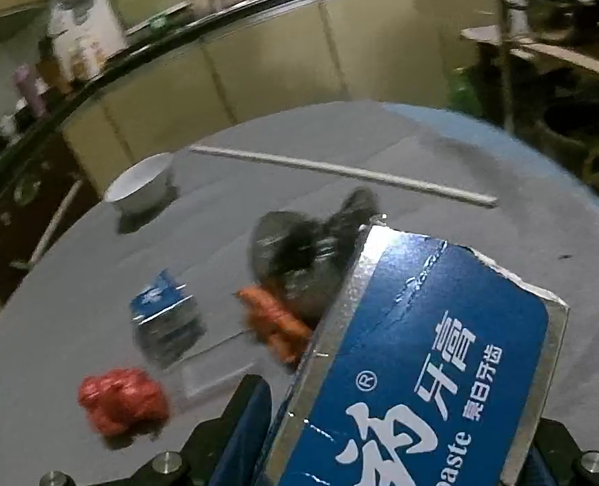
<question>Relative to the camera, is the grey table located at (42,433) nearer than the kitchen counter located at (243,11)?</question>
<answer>Yep.</answer>
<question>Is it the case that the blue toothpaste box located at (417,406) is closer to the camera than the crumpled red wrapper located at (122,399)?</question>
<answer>Yep.</answer>
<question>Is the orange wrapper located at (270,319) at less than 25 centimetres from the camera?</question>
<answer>Nope.</answer>
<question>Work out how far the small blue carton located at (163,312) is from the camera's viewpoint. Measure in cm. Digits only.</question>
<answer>34.7</answer>
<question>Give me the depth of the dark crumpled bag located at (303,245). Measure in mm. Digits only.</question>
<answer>332</answer>
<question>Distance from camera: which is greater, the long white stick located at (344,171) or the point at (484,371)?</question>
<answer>long white stick located at (344,171)</answer>
